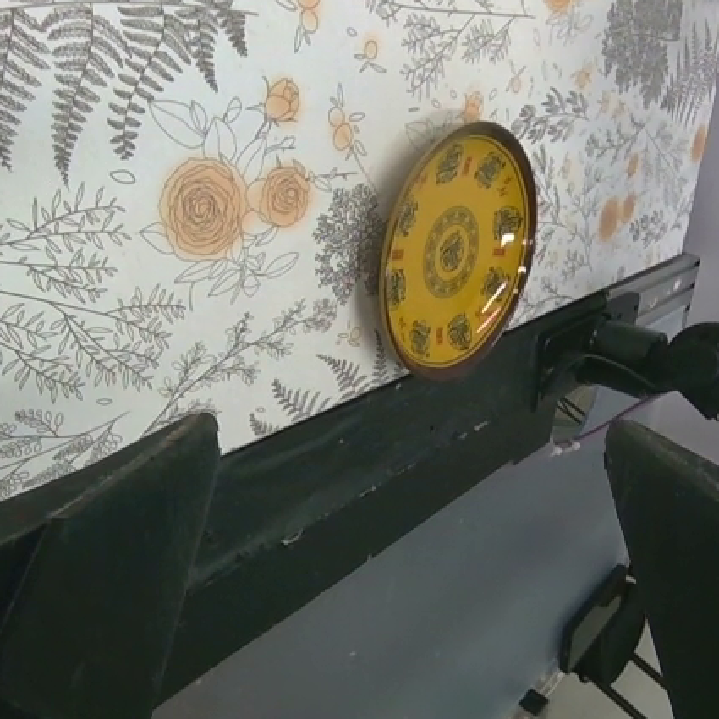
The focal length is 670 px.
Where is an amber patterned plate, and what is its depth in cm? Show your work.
Location: (461, 224)
Endpoints: (435, 378), (481, 121)
Apparent size = √((481 − 435)² + (378 − 121)²) = 261 px
True size ≈ 14.8 cm
Depth = focal length × true size ÷ apparent size = 670 × 14.8 ÷ 261 = 38.0 cm
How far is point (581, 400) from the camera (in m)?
0.646
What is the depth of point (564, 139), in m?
0.472
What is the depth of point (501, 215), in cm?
42.5
